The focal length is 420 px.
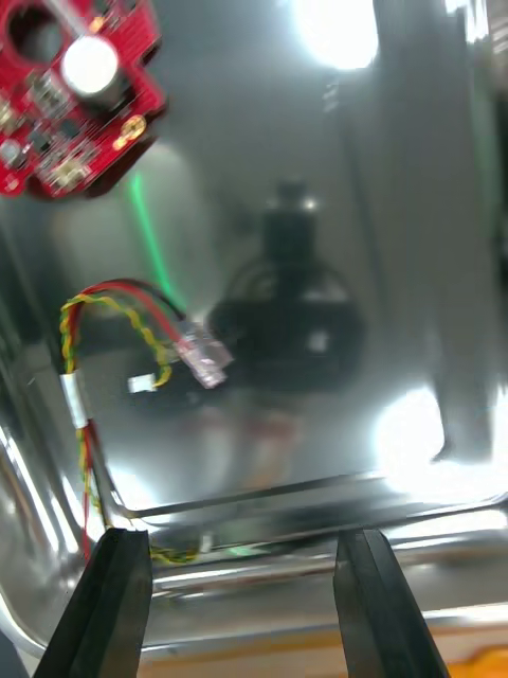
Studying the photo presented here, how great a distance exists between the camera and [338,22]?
13.5 centimetres

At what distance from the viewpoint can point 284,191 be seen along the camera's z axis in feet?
0.494

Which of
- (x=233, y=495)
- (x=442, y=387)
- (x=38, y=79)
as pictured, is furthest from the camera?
(x=233, y=495)

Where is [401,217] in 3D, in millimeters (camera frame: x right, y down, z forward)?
(56, -43, 149)

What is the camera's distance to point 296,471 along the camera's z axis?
0.181 m

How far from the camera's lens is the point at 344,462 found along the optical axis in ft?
0.582

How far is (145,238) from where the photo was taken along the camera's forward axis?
16.0 centimetres

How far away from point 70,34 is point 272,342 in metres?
0.126

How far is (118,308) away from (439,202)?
5.00 inches

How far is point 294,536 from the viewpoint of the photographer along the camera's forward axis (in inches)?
7.44

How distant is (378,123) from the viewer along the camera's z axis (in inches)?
5.58

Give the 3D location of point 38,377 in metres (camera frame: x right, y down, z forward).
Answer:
(-0.089, 0.017, 0.179)

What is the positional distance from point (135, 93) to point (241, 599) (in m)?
0.204

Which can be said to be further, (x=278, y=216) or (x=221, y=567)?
(x=221, y=567)

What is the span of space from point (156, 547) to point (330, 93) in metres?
0.204

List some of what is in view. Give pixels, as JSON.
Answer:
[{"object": "twisted red-and-yellow cable", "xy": [148, 331]}]

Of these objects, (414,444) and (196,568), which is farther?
(196,568)

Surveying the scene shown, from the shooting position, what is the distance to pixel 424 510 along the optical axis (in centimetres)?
18.0
